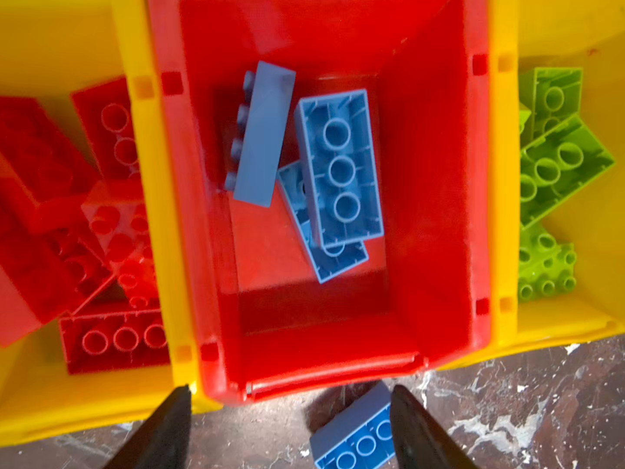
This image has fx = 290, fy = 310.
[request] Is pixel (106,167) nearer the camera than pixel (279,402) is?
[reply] yep
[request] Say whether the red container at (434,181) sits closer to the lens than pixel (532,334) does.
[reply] yep
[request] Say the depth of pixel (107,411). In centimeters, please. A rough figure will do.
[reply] 14
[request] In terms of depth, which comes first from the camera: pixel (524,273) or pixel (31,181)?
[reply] pixel (31,181)
